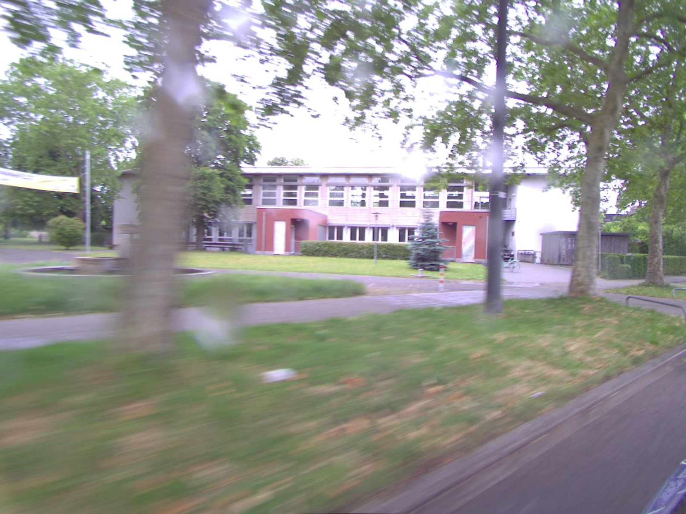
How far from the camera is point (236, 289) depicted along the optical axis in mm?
10476

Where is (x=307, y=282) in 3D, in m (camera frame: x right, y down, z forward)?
(-1.05, 0.72, 12.47)

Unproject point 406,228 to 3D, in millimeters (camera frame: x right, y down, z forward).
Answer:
(6267, -2709, 41747)

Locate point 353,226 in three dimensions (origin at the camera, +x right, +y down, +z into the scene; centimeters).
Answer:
(122, -327, 4774)

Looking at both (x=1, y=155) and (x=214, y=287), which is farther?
(x=1, y=155)

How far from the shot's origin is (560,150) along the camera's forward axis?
62.1 ft

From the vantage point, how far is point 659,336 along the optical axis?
7.33m

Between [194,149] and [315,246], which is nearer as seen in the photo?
[194,149]

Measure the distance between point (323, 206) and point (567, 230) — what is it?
22.4 m

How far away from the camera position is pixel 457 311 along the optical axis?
952cm

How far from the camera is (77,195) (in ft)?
168

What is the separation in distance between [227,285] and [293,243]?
1062 inches

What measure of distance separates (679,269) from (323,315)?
3830 cm

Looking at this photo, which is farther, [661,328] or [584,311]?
[584,311]

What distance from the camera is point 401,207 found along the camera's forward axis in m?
41.8

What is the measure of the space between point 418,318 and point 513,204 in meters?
37.0

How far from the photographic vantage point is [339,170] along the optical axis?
4337 cm

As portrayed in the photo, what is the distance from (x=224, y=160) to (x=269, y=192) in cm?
1929

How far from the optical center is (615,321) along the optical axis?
27.6ft

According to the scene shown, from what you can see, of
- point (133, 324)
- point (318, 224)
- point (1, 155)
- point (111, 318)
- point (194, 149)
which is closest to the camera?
point (111, 318)

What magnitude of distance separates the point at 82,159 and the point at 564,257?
45.4 meters

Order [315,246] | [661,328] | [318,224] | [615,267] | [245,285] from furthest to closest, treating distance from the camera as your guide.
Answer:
1. [318,224]
2. [315,246]
3. [615,267]
4. [245,285]
5. [661,328]

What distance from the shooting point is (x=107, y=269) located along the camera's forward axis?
39.5ft
